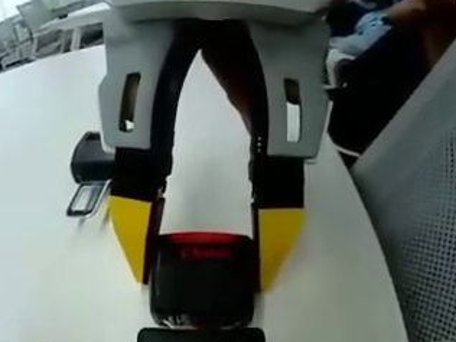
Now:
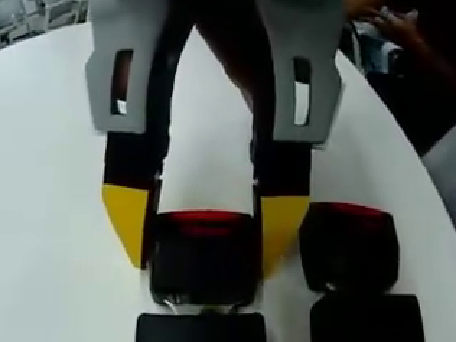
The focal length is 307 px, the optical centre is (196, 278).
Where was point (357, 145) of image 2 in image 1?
hidden
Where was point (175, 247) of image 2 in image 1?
moved
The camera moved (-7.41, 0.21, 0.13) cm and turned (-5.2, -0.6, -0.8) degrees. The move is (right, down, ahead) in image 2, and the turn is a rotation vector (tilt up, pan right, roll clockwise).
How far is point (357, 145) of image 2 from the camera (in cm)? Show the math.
In image 1: hidden, so can't triangulate
Depth by eye ≈ 21.0 cm
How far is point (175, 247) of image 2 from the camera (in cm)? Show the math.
In image 1: it moved, so can't triangulate
Depth by eye ≈ 14.4 cm
